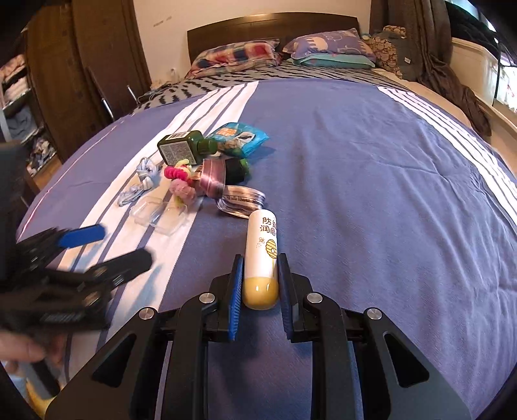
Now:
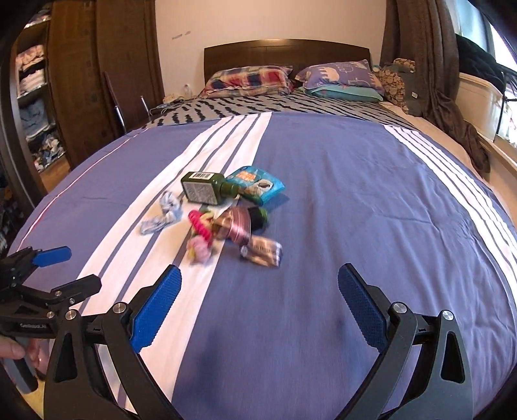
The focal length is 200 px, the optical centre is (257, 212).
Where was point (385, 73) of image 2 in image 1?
[375, 40]
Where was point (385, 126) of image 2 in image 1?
[379, 88]
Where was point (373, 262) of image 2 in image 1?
[379, 209]
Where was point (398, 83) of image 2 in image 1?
[389, 49]
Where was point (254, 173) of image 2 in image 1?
[234, 127]
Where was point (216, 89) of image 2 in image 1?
[203, 68]
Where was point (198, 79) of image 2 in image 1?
[184, 62]
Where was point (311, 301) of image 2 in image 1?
[305, 258]
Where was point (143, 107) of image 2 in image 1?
[131, 96]
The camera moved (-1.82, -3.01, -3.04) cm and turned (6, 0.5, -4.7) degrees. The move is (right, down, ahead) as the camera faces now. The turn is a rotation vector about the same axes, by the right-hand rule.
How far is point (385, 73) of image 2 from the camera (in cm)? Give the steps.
Same point in image 1: (375, 40)
Lens distortion: too large to triangulate
Estimated depth ≈ 100.2 cm
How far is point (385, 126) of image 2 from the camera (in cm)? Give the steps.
Same point in image 1: (379, 88)
Lens distortion: too large to triangulate
Estimated depth ≈ 61.7 cm
